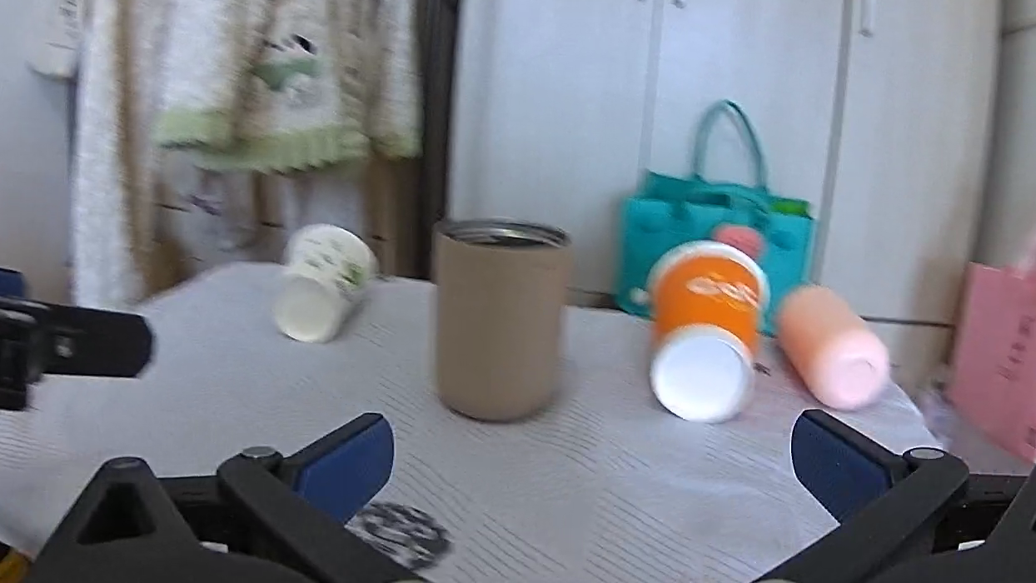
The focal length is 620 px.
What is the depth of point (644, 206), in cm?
92.5
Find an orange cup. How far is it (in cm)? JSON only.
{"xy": [709, 292], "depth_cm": 40.1}
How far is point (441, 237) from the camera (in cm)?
32.4
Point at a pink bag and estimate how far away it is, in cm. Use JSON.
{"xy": [1024, 330], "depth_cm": 79.3}
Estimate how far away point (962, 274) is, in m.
1.128
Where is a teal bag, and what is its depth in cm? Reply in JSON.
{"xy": [668, 213], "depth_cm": 91.9}
